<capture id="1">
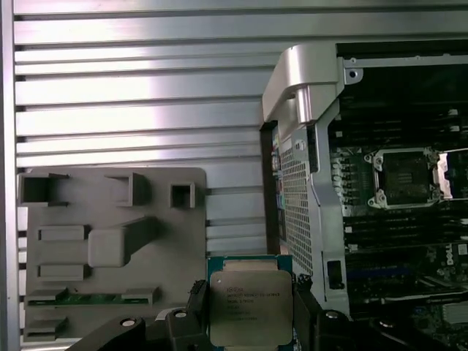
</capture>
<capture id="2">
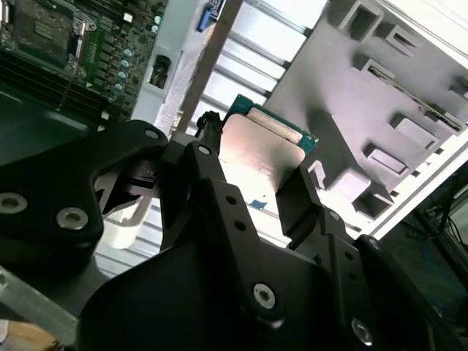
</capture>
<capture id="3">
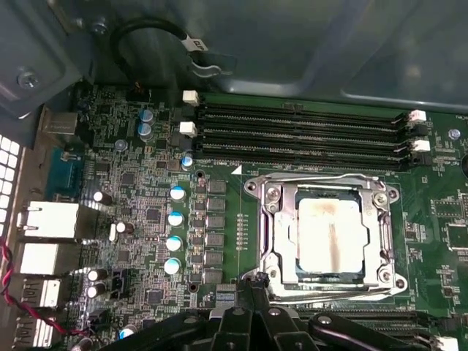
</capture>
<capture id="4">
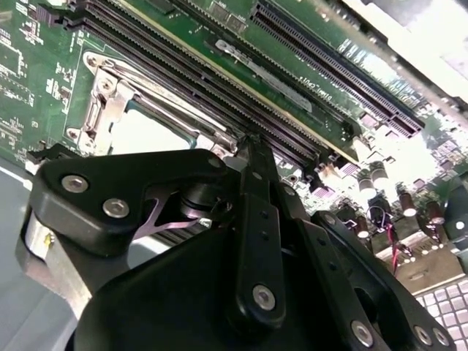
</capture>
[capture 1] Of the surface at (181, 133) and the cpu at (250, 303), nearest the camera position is the cpu at (250, 303).
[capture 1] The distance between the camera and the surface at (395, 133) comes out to 0.364 m.
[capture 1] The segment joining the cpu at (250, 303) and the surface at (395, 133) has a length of 0.317 m.
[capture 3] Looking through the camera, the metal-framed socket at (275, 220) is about 0.175 m away.
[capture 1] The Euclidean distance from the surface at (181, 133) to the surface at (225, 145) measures 0.059 m.
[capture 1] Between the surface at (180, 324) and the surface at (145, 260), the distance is 0.278 m.
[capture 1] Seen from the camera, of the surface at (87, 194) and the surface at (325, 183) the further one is the surface at (87, 194).
